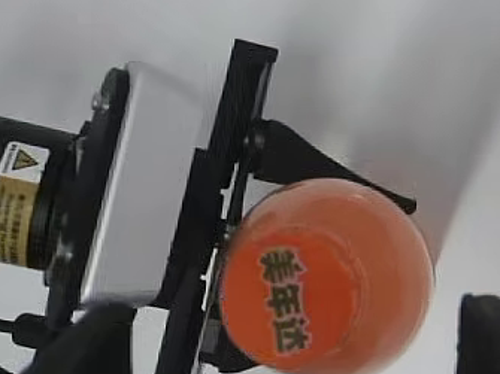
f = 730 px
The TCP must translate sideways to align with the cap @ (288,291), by 1 mm left.
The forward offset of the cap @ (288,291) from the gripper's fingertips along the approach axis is 30 mm.
